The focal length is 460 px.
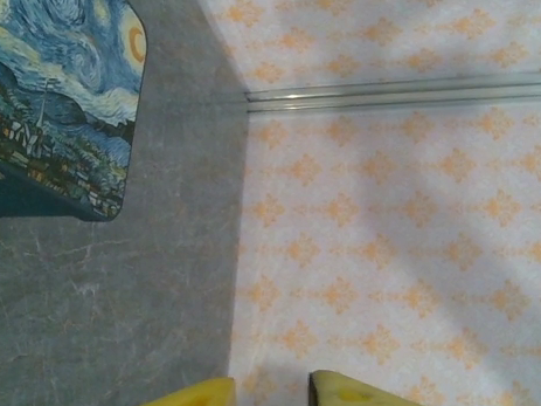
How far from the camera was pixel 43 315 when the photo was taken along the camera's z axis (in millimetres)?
299

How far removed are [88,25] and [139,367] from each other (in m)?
0.305

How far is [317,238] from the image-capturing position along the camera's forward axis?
75.5cm

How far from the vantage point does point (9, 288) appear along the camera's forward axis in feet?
0.894

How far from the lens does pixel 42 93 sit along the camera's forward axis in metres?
0.199

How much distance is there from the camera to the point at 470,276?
68.2 centimetres

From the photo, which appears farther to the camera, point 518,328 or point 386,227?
point 386,227

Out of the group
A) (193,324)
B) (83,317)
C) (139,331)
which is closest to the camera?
(83,317)

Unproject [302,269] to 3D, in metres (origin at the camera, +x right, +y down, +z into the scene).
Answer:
(0.051, 0.109, 0.743)

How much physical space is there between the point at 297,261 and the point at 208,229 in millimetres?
205

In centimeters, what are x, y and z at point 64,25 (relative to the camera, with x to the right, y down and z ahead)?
(-9.4, -8.1, 21.4)

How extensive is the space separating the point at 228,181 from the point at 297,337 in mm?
263

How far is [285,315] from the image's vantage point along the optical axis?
0.724 meters

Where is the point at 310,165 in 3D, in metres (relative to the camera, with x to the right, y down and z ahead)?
(0.069, -0.064, 0.798)

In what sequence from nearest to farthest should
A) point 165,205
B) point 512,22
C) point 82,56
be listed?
point 82,56 < point 165,205 < point 512,22

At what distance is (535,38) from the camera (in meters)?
0.657

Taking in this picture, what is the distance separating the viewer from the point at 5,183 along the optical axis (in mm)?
194

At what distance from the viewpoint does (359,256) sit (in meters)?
0.729

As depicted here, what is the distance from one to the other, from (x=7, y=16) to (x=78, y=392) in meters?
0.262

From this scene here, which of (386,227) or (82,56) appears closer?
(82,56)

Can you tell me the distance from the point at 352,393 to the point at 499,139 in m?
0.759

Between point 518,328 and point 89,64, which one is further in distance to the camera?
point 518,328

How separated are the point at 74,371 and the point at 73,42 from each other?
0.231m
